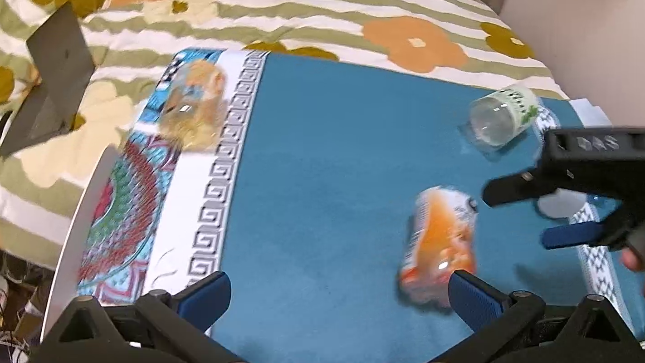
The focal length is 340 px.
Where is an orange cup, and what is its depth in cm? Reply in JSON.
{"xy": [438, 240], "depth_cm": 24.7}
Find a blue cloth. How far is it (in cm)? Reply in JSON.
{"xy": [336, 163], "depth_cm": 33.9}
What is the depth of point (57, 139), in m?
0.479
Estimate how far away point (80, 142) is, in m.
0.497
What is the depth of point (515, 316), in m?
0.079
